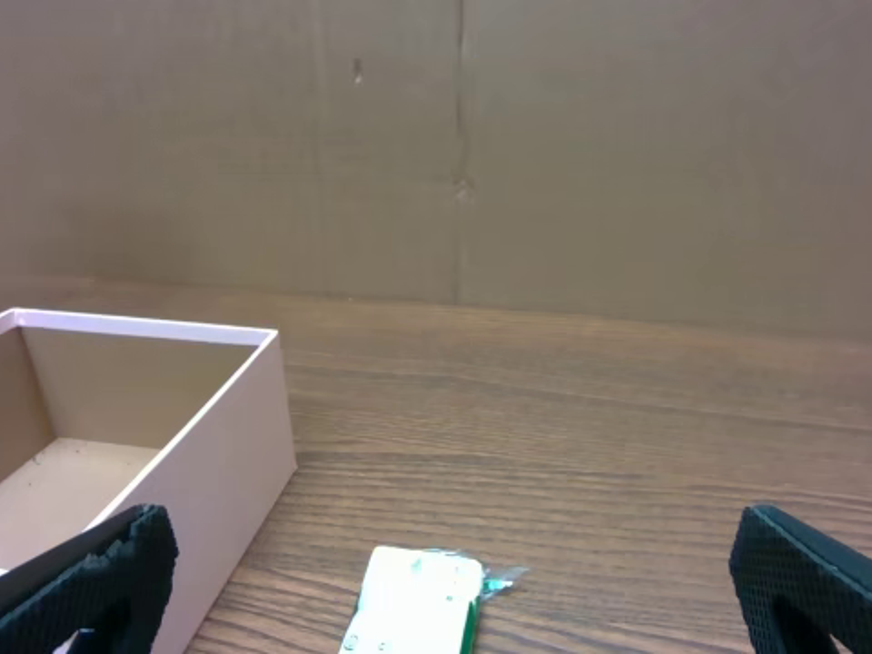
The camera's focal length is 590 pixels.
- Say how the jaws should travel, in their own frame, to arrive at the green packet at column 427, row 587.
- 0.009 m left, 0.160 m down, 0.131 m forward.
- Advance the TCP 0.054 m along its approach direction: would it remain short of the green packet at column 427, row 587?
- Yes.
